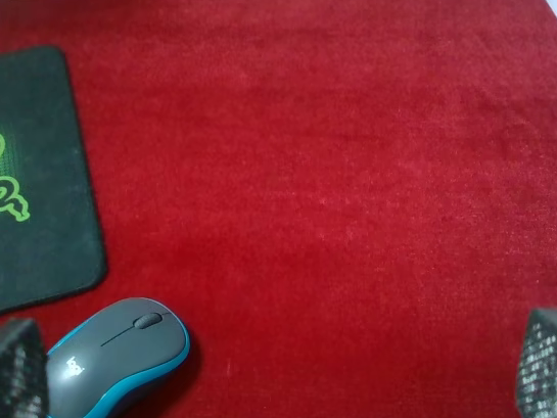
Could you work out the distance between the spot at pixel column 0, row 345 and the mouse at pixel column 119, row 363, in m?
0.258m.
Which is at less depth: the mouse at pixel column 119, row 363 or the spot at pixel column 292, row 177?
The mouse at pixel column 119, row 363.
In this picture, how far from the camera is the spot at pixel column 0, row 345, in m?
0.100m.
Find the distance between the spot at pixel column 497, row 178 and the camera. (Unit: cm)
47.4cm.
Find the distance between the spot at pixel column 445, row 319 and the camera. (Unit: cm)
40.0cm.
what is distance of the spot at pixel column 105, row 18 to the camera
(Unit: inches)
23.8in.
